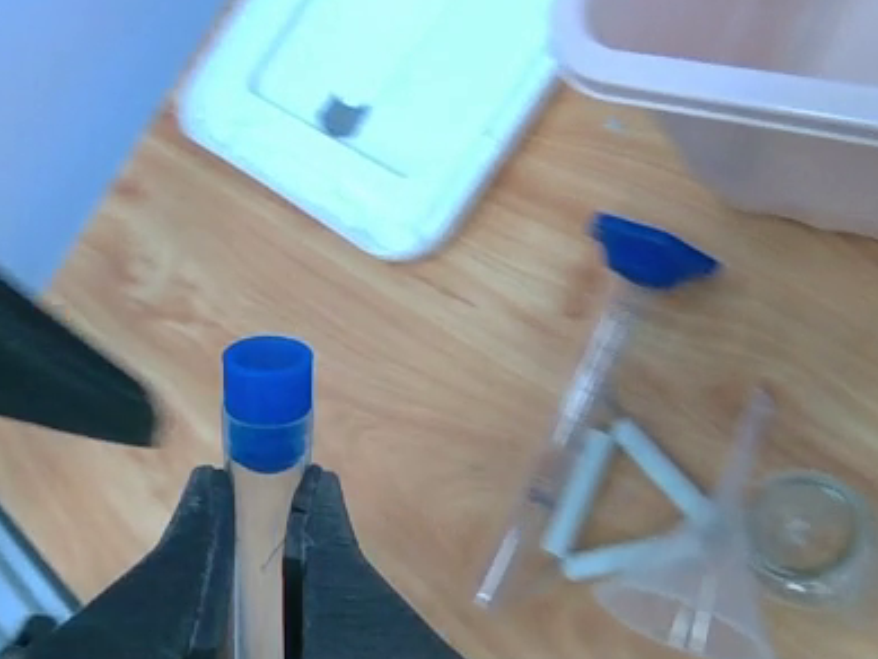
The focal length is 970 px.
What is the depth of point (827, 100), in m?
0.255
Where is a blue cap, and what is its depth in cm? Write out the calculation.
Pixel: (651, 258)
Endpoints: (599, 240), (704, 275)
Size in pixels = sqrt((704 - 599)^2 + (275 - 240)^2) = 111 px
Real size ≈ 4.3 cm
Distance = focal length * real size / size in pixels = 970 * 4.3 / 111 = 37.6 cm
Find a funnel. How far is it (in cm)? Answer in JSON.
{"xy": [685, 596], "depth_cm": 37.1}
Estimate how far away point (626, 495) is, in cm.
39.6
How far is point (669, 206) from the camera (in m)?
0.424
